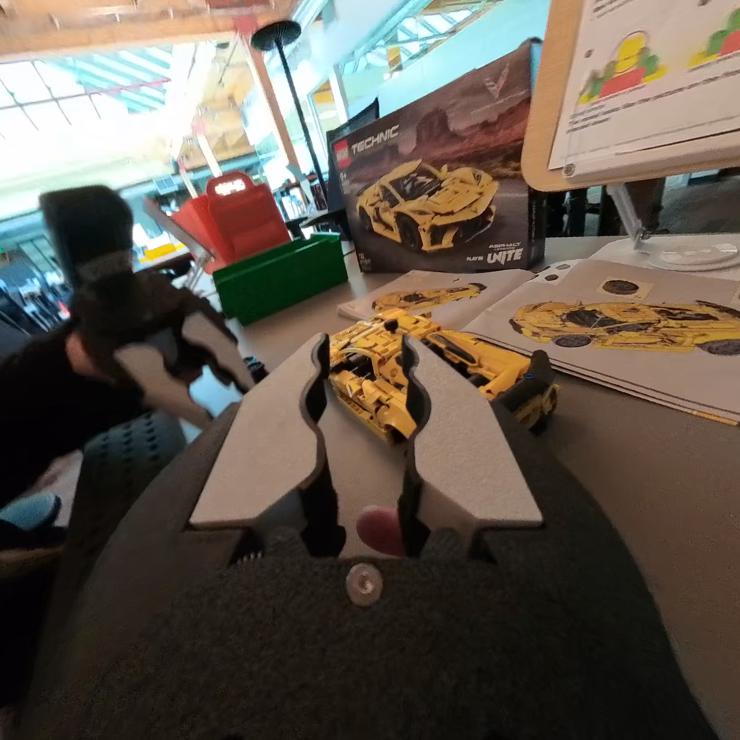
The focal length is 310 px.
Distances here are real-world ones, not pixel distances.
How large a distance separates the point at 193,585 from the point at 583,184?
0.462m

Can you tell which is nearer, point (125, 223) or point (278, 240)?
point (125, 223)

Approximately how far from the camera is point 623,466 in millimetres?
194

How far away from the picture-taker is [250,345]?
563mm

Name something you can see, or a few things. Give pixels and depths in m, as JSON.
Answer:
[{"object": "car", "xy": [480, 360], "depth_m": 0.241}, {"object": "printed sheet", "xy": [640, 80], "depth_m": 0.292}, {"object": "open instruction booklet", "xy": [600, 320], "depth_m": 0.313}, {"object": "green bin", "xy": [280, 276], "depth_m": 0.652}]

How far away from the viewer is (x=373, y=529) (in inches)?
8.01

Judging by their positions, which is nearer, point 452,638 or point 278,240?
point 452,638

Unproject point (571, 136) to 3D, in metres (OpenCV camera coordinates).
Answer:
(0.223, -0.258, 0.343)

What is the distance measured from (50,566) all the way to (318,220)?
41.80 inches

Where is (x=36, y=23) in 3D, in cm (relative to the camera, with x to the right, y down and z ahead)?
(-340.9, -353.9, 316.9)

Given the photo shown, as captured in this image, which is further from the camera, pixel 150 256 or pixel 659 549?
pixel 150 256

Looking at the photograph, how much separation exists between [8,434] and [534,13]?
483.2 centimetres

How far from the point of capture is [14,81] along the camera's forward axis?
12.430 feet

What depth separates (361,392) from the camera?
27.4cm

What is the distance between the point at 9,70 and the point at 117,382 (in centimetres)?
643.4

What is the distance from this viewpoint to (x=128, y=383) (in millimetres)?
224

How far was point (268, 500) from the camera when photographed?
2.61 inches

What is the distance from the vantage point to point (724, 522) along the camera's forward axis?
0.515 ft
